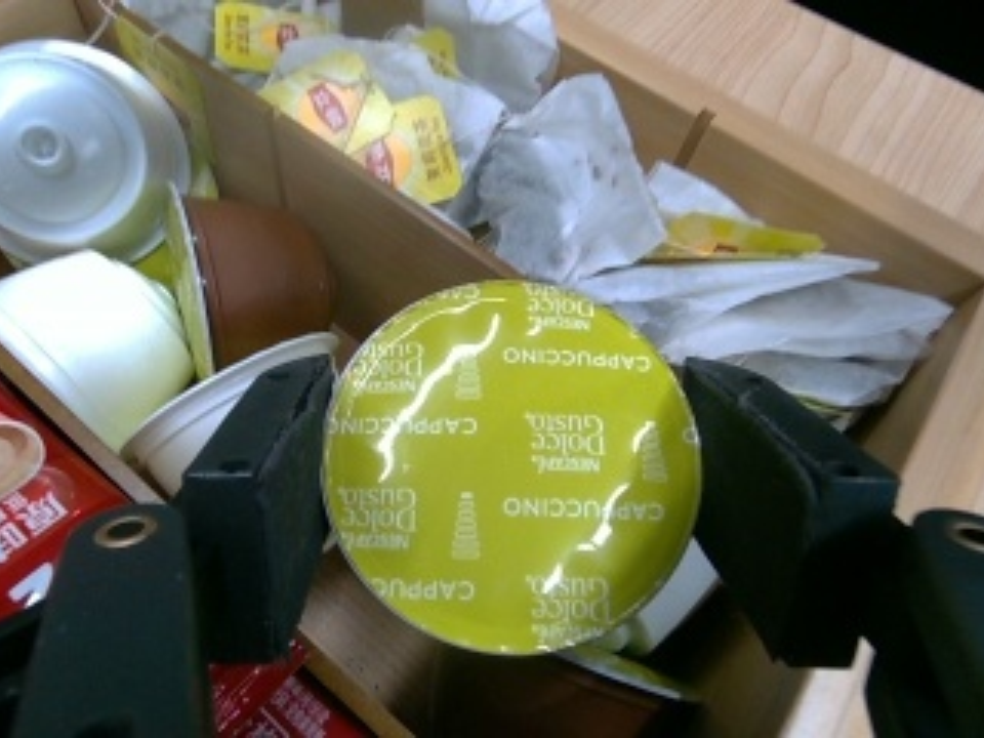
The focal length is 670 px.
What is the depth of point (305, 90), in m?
0.166
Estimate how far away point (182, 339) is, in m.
0.139
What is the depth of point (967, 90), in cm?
29.4
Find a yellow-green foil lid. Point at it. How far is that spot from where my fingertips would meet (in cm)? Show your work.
Where the fingertips would meet: pixel (496, 413), depth ≈ 11.4 cm
Yellow-green foil lid: pixel (515, 472), depth ≈ 8.0 cm
Forward = object depth − fingertip depth = 8.0 − 11.4 = -3.4 cm
Right of the fingertips ≈ -0.1 cm
Down from the fingertips ≈ 0.5 cm
Total distance = √(forward² + right² + down²) = √((-3.4)² + (-0.1)² + 0.5²) = 3.4 cm
